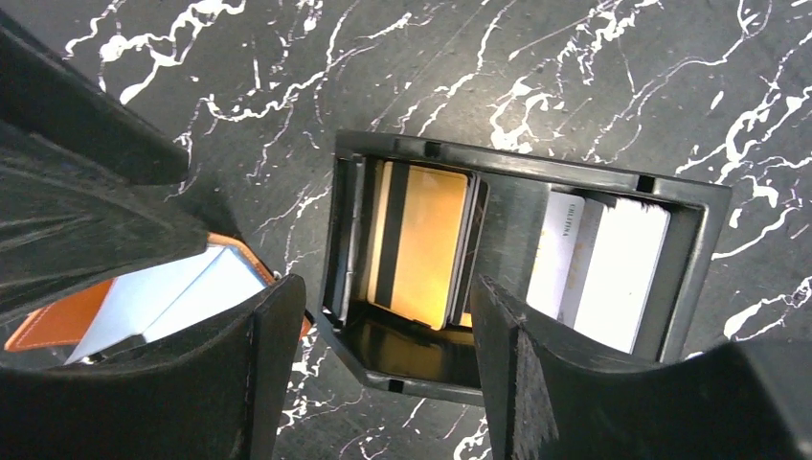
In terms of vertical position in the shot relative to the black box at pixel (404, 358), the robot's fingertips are further up.
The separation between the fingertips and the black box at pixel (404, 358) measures 8 centimeters.
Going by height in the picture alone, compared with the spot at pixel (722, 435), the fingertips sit higher.
